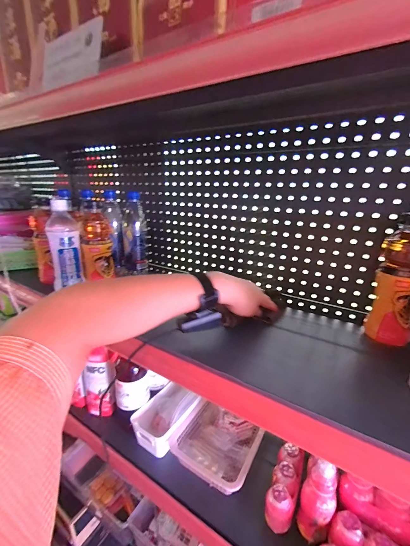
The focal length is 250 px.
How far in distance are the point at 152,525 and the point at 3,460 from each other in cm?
79.7

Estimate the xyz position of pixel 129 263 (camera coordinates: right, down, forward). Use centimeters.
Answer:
(-21.0, -2.7, 68.5)

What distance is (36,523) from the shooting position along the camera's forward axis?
0.631 feet

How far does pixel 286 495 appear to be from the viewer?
44.4 cm

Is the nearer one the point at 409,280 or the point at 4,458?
the point at 4,458

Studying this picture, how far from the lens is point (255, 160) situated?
0.524 metres

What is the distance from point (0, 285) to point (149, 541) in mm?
807

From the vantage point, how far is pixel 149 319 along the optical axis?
12.36 inches

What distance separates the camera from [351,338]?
1.468 feet

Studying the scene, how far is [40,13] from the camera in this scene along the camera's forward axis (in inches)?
16.71

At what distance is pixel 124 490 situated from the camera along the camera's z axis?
83.0 cm

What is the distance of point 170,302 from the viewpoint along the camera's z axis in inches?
12.95

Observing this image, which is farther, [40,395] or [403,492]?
[403,492]

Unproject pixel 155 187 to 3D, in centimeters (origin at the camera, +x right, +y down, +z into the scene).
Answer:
(-13.7, -23.6, 68.0)

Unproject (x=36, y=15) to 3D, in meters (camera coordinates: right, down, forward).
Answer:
(-0.293, -0.450, 0.431)

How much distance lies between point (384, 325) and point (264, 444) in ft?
1.483

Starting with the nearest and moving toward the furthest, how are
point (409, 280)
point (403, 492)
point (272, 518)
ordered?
point (403, 492), point (409, 280), point (272, 518)

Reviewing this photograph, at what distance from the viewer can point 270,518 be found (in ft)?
1.466

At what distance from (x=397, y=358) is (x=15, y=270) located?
949mm

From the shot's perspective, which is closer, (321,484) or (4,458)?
(4,458)

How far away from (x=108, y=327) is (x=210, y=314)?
0.569 ft

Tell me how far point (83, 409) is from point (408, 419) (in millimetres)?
765

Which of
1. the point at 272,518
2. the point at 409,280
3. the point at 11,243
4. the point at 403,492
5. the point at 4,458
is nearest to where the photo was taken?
the point at 4,458
